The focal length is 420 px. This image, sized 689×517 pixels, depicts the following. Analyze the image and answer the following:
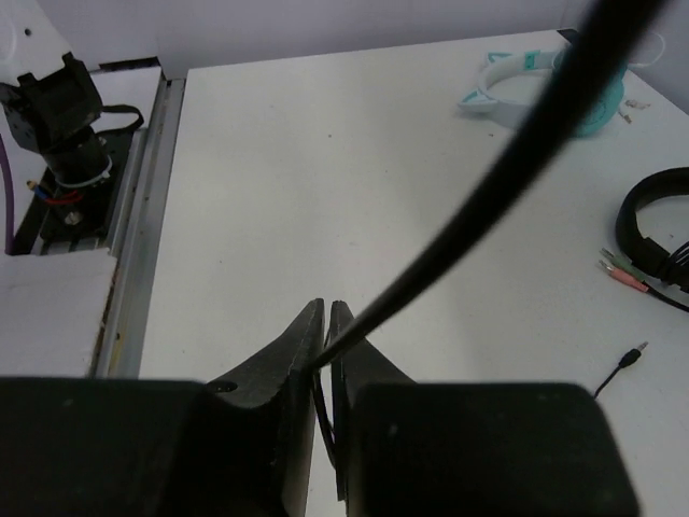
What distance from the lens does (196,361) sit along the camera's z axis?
360mm

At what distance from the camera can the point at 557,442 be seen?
0.032 meters

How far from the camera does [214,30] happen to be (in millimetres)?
706

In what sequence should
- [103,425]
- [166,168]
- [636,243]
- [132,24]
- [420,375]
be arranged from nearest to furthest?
1. [103,425]
2. [420,375]
3. [636,243]
4. [166,168]
5. [132,24]

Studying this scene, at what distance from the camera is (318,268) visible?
42.0cm

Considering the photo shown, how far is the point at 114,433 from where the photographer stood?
3.2cm

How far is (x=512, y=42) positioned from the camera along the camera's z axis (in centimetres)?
73.4

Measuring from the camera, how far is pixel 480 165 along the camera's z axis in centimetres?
51.8

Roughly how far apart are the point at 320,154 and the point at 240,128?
13.2 centimetres

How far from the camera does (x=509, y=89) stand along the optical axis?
61.6 centimetres

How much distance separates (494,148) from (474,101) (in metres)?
0.077

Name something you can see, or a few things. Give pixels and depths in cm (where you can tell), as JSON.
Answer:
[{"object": "thin black cable", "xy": [484, 194]}, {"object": "table edge rail", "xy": [145, 215], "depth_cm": 48.7}]

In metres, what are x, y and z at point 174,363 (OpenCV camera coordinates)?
(-0.145, 0.084, 0.359)

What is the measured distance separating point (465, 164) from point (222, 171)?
303 mm

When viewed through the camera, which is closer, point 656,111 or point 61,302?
point 61,302

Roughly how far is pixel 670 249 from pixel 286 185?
413mm

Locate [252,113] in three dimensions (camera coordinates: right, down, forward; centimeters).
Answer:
(-13.5, -22.0, 61.3)
